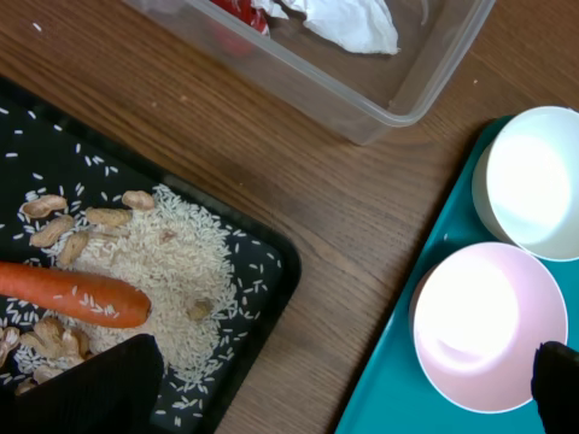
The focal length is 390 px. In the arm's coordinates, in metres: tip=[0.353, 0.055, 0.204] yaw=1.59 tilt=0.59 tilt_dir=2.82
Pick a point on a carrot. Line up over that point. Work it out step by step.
Carrot: pixel (59, 291)
Spot straight below the gripper: (288, 287)
Gap right in the picture ≈ -0.148 m
Gap up in the picture ≈ 0.000 m
Picture right, in the arm's axes = (cos(yaw), sin(yaw)) = (cos(1.59), sin(1.59)) = (-0.019, 1.000)
Picture up, in the arm's axes = (-sin(yaw), cos(yaw)) = (-1.000, -0.019)
Move = gap right · picture right + gap up · picture up = -0.148 · (-0.019, 1.000) + 0.000 · (-1.000, -0.019) = (0.003, -0.148) m
New position = tip + move = (0.353, 0.055) + (0.003, -0.148) = (0.356, -0.093) m
Length of the move = √(0.003² + (-0.148)²) = 0.148 m
Already lined up (within 0.02 m)? 0.148 ≥ 0.02, so no
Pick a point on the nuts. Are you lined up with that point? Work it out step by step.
Nuts: pixel (109, 217)
Spot straight below the gripper: (288, 287)
Gap right in the picture ≈ -0.127 m
Gap up in the picture ≈ 0.049 m
Picture right, in the arm's axes = (cos(yaw), sin(yaw)) = (cos(1.59), sin(1.59)) = (-0.019, 1.000)
Picture up, in the arm's axes = (-sin(yaw), cos(yaw)) = (-1.000, -0.019)
Move = gap right · picture right + gap up · picture up = -0.127 · (-0.019, 1.000) + 0.049 · (-1.000, -0.019) = (-0.047, -0.128) m
New position = tip + move = (0.353, 0.055) + (-0.047, -0.128) = (0.306, -0.073) m
Length of the move = √((-0.047)² + (-0.128)²) = 0.136 m
Lined up (within 0.02 m)? 0.136 ≥ 0.02, so no
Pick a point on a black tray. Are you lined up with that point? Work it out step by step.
Black tray: pixel (11, 144)
Spot straight below the gripper: (288, 287)
Gap right in the picture ≈ -0.193 m
Gap up in the picture ≈ 0.100 m
Picture right, in the arm's axes = (cos(yaw), sin(yaw)) = (cos(1.59), sin(1.59)) = (-0.019, 1.000)
Picture up, in the arm's axes = (-sin(yaw), cos(yaw)) = (-1.000, -0.019)
Move = gap right · picture right + gap up · picture up = -0.193 · (-0.019, 1.000) + 0.100 · (-1.000, -0.019) = (-0.096, -0.195) m
New position = tip + move = (0.353, 0.055) + (-0.096, -0.195) = (0.257, -0.140) m
Length of the move = √((-0.096)² + (-0.195)²) = 0.217 m
Lined up (within 0.02 m)? 0.217 ≥ 0.02, so no
